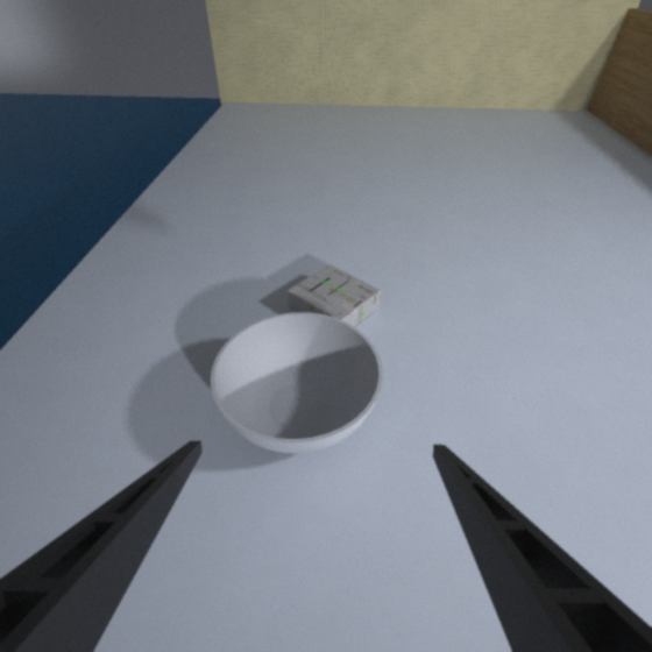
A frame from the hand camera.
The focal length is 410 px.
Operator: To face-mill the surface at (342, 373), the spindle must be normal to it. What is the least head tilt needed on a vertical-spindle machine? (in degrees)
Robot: 48
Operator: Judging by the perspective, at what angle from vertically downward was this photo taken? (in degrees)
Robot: 47
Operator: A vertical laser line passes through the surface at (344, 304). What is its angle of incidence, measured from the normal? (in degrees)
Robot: 0
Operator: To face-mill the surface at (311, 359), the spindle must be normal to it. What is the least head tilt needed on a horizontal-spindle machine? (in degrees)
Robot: 43
